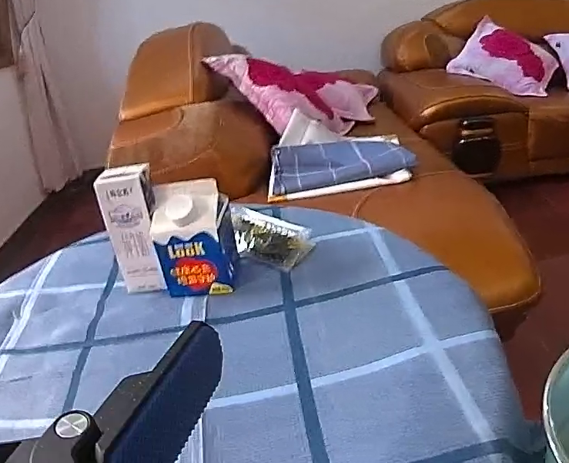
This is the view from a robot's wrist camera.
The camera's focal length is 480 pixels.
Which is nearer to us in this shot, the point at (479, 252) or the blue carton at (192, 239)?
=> the blue carton at (192, 239)
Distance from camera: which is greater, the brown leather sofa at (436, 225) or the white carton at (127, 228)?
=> the brown leather sofa
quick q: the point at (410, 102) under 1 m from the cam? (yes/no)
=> no
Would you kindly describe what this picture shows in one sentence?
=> Two cartons and a shiny packet sit on a cloth-covered table in front of a leather sofa with cushions, with a dark gripper part in the foreground.
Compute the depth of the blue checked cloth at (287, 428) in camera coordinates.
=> approximately 0.318 m
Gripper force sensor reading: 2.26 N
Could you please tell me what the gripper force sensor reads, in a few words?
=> It reads 2.26 N
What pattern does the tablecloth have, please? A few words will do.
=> Checks of crossing lines
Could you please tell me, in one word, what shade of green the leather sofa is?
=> Brown
